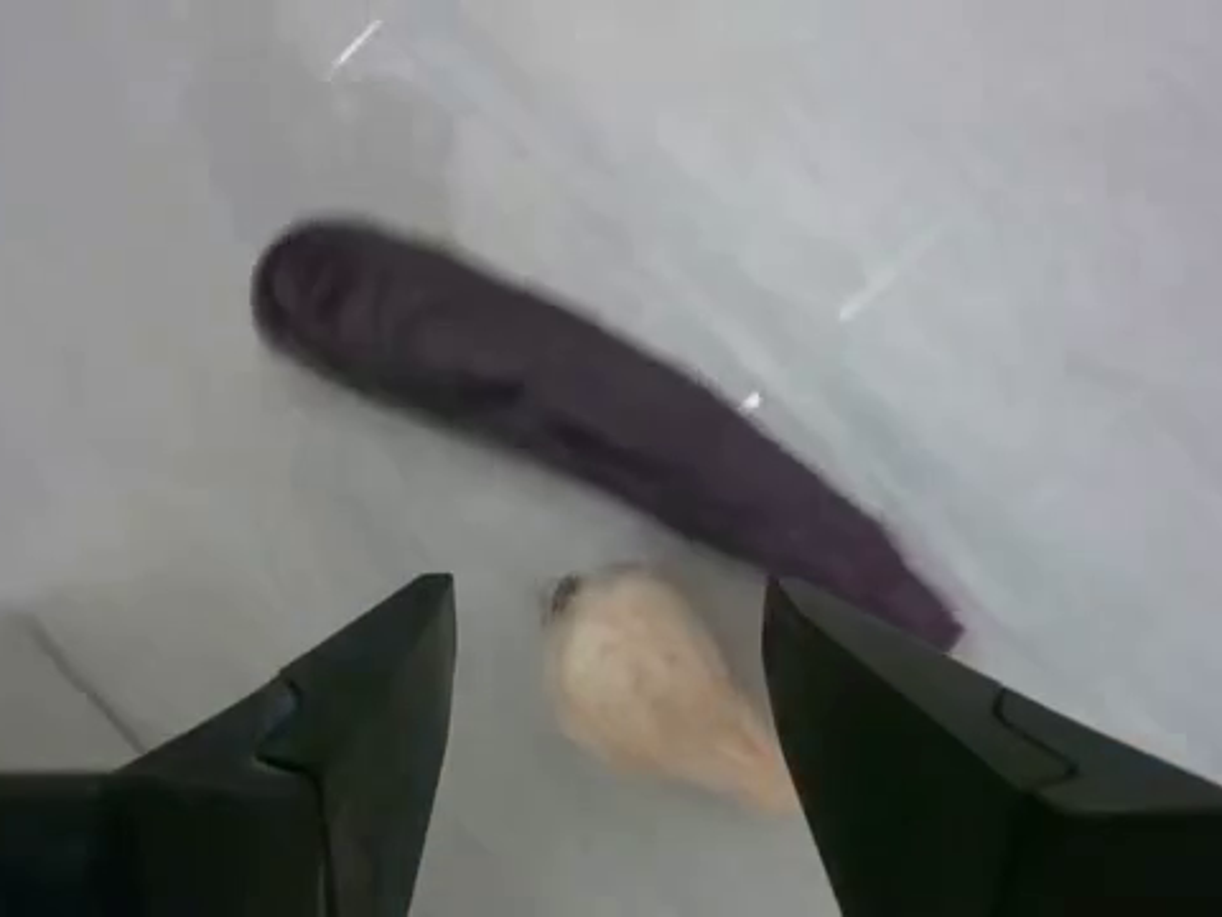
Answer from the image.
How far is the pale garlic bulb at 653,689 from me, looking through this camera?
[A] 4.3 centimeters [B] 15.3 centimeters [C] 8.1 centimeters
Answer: [B]
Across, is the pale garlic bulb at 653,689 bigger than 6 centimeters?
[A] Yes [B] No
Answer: [B]
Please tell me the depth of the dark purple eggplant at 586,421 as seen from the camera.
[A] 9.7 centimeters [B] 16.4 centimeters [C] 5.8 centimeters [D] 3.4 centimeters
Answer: [B]
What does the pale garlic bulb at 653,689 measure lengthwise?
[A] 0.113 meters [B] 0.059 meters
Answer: [B]
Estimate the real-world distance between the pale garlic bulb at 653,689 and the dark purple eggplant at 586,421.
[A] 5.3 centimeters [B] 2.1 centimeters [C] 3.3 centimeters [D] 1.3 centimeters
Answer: [A]
